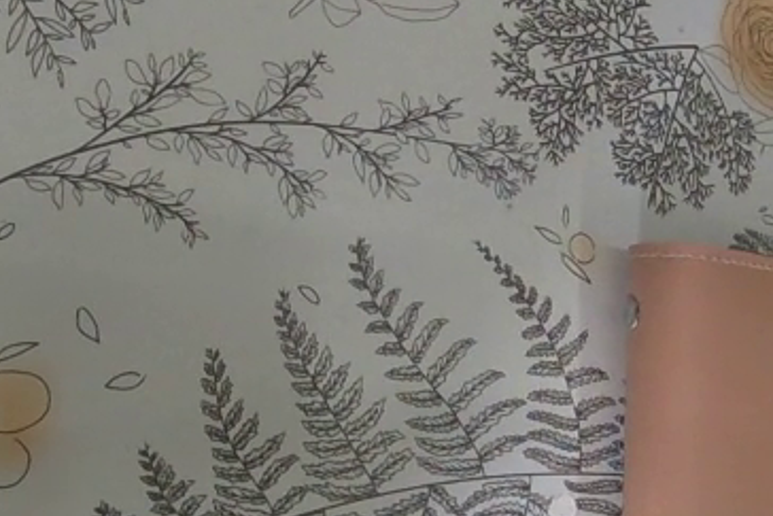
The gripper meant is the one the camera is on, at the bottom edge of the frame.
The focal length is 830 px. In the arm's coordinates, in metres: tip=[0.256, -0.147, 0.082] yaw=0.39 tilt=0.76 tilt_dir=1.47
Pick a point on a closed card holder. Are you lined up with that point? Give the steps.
Closed card holder: pixel (740, 480)
Spot straight below the gripper: (221, 455)
Offset right in the image ~ 0.107 m
Offset up in the image ~ -0.008 m
Image right, in the arm's axes = (cos(yaw), sin(yaw)) = (cos(0.39), sin(0.39)) = (0.925, 0.380)
Image up, in the arm's axes = (-sin(yaw), cos(yaw)) = (-0.380, 0.925)
Move = offset right * image right + offset up * image up = 0.107 * (0.925, 0.380) + (-0.008) * (-0.380, 0.925) = (0.102, 0.033) m
New position = tip + move = (0.256, -0.147) + (0.102, 0.033) = (0.358, -0.114) m
Distance to move = sqrt(0.102**2 + 0.033**2) = 0.107 m
Lined up (within 0.02 m)? 0.107 >= 0.02, so no
